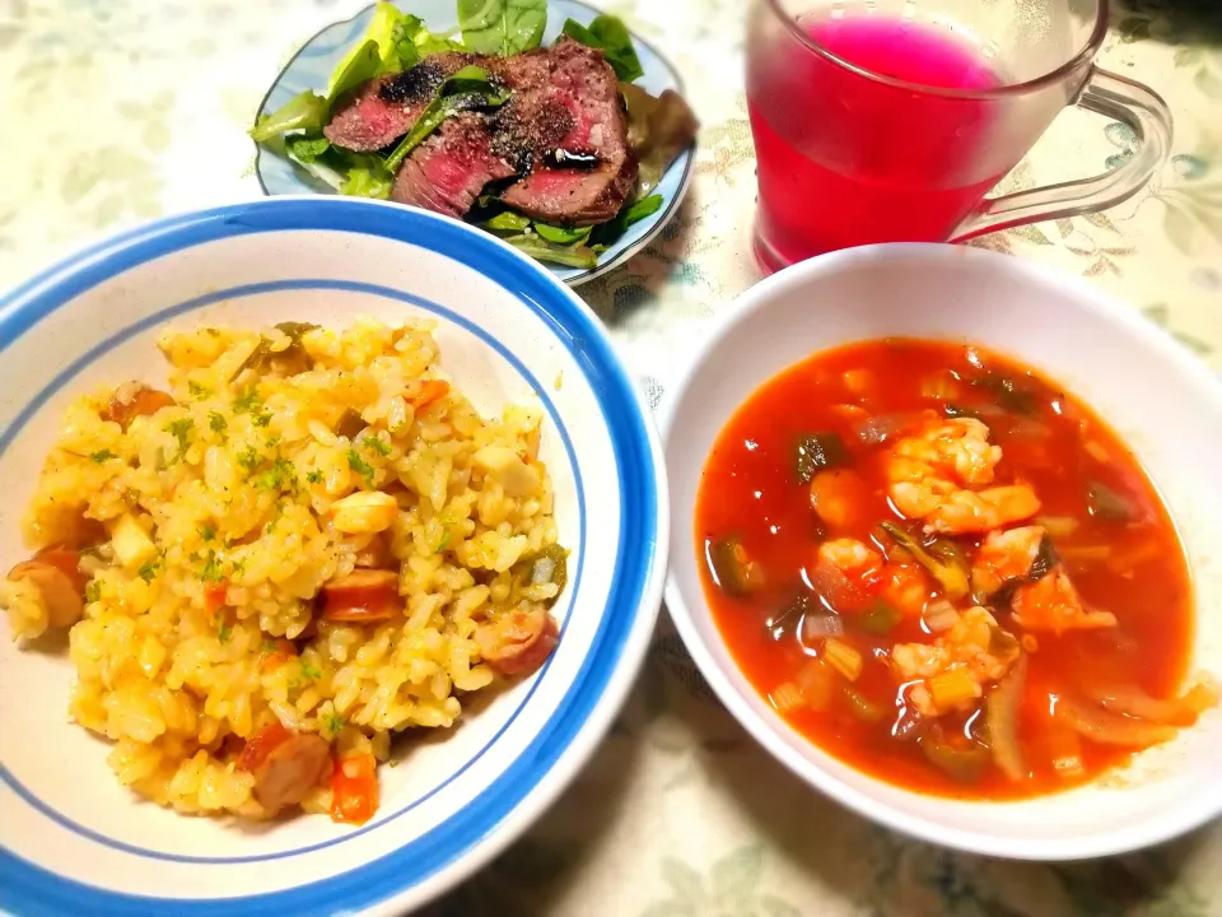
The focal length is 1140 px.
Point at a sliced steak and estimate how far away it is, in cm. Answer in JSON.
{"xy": [565, 136], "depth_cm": 34.9}
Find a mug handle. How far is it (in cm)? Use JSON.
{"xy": [1097, 186], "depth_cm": 28.4}
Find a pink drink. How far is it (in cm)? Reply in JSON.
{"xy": [867, 136], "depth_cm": 27.6}
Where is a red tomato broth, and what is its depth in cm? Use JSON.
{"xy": [1039, 462], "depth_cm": 27.5}
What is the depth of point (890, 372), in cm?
28.8
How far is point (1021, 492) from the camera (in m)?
0.264
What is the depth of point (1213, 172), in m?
0.357
